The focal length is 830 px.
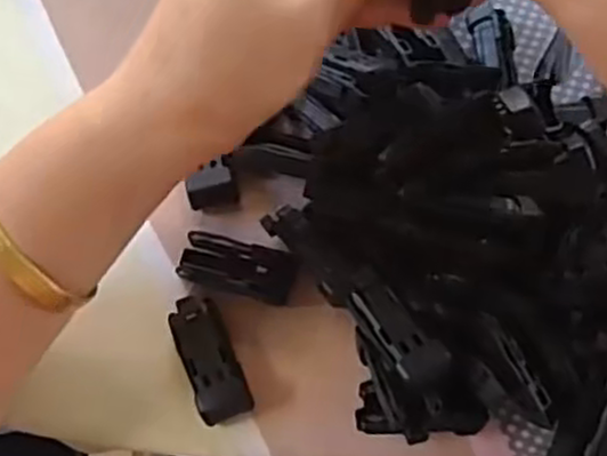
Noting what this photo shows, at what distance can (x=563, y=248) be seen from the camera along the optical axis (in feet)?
0.964

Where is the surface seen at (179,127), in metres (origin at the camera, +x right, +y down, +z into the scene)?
(-0.037, -0.030, 0.248)

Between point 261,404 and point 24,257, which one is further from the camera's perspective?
point 261,404

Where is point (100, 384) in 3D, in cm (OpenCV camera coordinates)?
(-7.7, 5.9, 31.7)

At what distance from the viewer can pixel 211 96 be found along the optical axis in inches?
9.58

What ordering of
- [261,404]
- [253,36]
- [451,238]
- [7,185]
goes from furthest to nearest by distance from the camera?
[261,404] > [451,238] > [7,185] > [253,36]

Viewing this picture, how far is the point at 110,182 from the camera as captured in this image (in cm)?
25.5

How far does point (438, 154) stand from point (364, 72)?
61 mm

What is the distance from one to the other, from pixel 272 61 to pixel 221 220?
0.118 meters

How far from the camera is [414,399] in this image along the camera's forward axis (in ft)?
0.962

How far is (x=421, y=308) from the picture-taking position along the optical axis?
31.3 centimetres

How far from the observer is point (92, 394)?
12.52 inches

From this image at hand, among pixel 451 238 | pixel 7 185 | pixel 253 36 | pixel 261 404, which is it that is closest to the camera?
pixel 253 36

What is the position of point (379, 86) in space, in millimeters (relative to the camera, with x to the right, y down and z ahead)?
(29, -55, 322)

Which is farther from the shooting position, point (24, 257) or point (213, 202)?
point (213, 202)

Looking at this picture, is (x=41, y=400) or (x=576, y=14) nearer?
(x=576, y=14)

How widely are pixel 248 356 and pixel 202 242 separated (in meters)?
0.049

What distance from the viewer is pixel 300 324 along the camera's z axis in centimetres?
33.0

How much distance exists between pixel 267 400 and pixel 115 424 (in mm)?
59

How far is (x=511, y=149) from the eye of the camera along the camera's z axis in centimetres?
29.4

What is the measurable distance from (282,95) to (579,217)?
0.121 metres

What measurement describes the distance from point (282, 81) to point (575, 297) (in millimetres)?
133

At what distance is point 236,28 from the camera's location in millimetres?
235
